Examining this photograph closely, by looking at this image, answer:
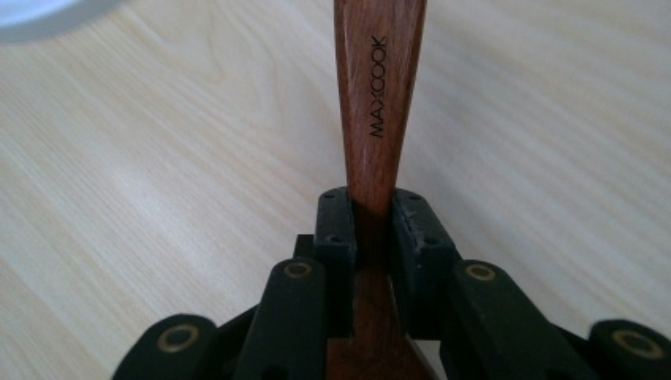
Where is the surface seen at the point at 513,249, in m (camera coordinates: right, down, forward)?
(0.073, 0.024, 0.140)

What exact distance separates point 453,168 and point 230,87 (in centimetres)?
10.5

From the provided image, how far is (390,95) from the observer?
0.261ft

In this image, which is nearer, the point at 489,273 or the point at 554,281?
the point at 489,273

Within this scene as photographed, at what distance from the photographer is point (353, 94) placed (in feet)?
0.26

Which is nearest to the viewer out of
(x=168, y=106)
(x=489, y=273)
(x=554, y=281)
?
(x=489, y=273)

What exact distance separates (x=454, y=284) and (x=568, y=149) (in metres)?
0.11

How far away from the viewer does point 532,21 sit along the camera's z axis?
0.15 m

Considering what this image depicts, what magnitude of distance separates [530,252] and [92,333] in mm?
189

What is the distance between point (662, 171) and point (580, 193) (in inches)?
1.31

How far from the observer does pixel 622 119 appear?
0.465ft

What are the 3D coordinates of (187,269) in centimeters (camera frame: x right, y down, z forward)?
(-6.4, 3.5, 14.9)

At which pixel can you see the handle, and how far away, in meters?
(372, 197), 0.088 meters

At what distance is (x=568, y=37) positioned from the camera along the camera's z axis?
14.7 cm

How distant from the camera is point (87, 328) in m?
0.15

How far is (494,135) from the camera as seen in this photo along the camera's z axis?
0.14m

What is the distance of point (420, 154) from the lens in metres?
0.15

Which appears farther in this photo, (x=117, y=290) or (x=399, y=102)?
(x=117, y=290)
